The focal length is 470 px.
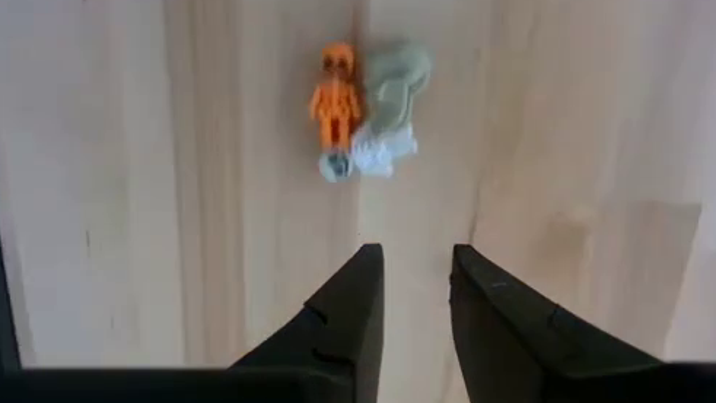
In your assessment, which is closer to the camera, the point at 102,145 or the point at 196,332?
the point at 102,145

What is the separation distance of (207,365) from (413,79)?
0.485 feet

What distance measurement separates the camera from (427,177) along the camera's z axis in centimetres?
17.9

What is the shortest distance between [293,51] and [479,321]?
0.397 feet

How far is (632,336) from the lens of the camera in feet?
0.635

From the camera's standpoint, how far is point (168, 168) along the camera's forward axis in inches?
7.21

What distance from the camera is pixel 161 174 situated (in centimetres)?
18.4

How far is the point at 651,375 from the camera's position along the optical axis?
41 millimetres

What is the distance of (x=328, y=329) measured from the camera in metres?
0.068

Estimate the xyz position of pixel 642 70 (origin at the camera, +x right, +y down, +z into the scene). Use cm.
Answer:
(10.2, -4.7, 16.3)

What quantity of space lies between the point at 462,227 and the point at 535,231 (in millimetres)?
29

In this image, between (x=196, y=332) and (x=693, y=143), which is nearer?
(x=693, y=143)

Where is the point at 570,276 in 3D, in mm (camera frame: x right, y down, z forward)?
(86, 30, 187)

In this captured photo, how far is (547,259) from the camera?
0.609ft

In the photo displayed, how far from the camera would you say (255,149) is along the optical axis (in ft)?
0.588

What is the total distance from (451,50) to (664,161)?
0.091m

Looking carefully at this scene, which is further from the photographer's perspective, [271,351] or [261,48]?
[261,48]

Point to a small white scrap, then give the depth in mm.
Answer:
[378,154], 164 mm
